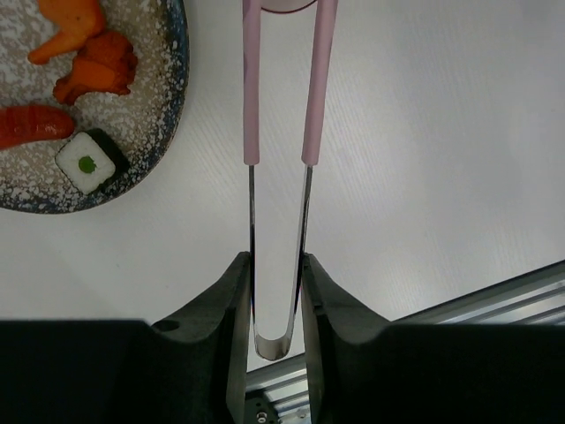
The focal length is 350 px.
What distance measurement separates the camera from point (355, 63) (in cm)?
27.7

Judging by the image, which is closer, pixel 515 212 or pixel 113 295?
pixel 515 212

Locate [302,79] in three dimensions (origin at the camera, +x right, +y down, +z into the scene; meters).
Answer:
(0.015, -0.111, 0.281)

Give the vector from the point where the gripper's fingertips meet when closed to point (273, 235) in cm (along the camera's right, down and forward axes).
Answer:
(-0.9, 0.1, 19.4)

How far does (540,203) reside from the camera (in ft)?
1.112

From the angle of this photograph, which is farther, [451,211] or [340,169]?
[451,211]

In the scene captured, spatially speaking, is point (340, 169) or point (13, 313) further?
point (13, 313)

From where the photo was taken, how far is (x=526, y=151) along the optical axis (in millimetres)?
315

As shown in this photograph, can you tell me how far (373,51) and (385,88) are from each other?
0.031m

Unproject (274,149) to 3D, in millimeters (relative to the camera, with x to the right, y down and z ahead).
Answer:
(-8, -58, 306)

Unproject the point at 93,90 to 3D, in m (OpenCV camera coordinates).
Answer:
(-0.142, -0.093, 0.253)

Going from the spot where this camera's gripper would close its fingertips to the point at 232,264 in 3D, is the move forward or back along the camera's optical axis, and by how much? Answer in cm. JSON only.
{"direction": "back", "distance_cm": 2.4}

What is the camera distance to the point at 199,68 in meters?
0.274

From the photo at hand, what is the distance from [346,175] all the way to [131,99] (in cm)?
19.4

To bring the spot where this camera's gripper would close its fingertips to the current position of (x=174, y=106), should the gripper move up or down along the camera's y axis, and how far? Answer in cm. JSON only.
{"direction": "up", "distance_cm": 10.5}

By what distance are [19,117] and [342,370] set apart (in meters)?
0.304

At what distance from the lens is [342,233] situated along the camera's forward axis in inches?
13.58

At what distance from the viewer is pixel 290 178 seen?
12.51 inches

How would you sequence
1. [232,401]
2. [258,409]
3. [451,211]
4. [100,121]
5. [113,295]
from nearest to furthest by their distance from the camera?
[232,401], [100,121], [451,211], [113,295], [258,409]

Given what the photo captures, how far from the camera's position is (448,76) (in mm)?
284

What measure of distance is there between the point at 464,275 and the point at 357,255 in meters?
0.125

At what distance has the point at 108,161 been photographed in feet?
0.882

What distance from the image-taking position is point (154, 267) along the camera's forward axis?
35.4 centimetres

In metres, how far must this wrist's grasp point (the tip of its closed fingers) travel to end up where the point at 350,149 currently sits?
0.187

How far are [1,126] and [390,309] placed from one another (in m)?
0.400

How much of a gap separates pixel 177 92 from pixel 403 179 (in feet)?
0.698

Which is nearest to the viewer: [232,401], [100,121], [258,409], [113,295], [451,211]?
[232,401]
